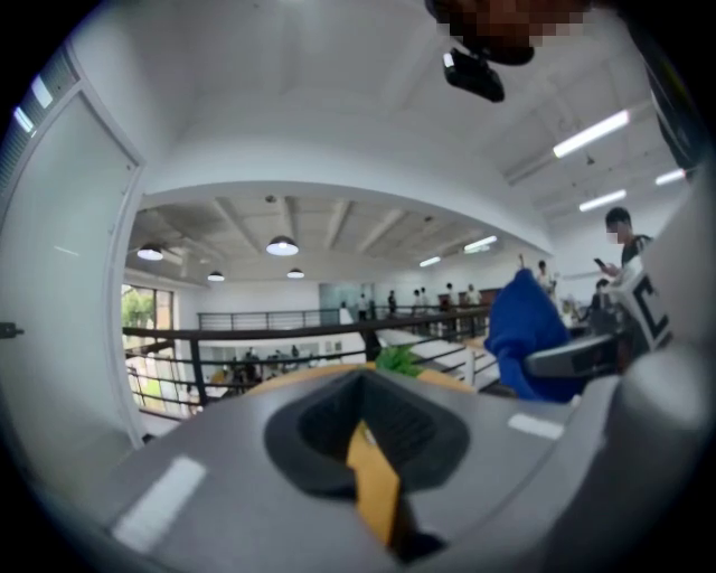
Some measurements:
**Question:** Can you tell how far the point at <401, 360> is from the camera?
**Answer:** 0.44 m

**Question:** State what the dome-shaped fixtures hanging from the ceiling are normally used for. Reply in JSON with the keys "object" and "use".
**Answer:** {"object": "pendant lamps", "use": "lighting a room"}

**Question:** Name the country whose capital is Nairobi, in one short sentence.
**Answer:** Nairobi is the capital of Kenya.

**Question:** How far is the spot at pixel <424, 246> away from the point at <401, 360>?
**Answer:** 5.36 m

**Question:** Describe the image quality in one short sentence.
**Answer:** The fisheye view is brightly lit but rather soft, with dark corners.

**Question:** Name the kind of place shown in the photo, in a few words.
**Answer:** An open, upper-level indoor workspace

